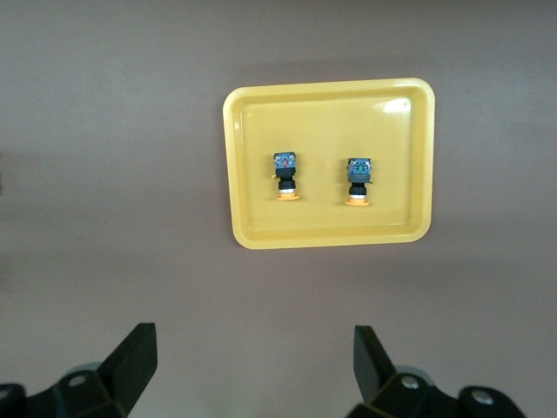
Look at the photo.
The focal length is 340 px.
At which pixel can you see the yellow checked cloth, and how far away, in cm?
not found
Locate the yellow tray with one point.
x=253, y=227
